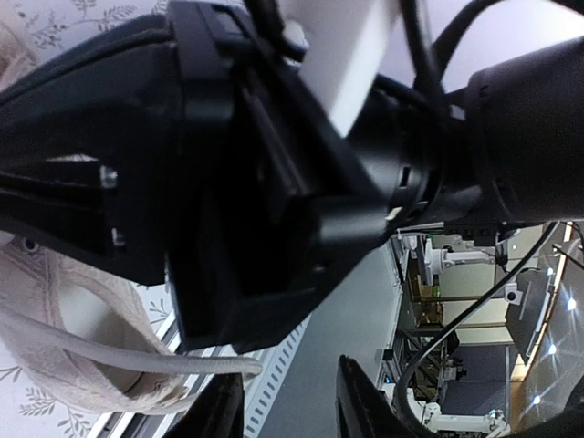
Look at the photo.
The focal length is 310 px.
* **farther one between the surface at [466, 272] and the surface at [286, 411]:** The surface at [466, 272]
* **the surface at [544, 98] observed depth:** 6 cm
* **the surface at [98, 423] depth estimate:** 15 cm
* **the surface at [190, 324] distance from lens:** 7 cm
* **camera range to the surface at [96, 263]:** 7 cm
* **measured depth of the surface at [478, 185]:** 9 cm
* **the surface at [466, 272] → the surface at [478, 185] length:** 441 cm
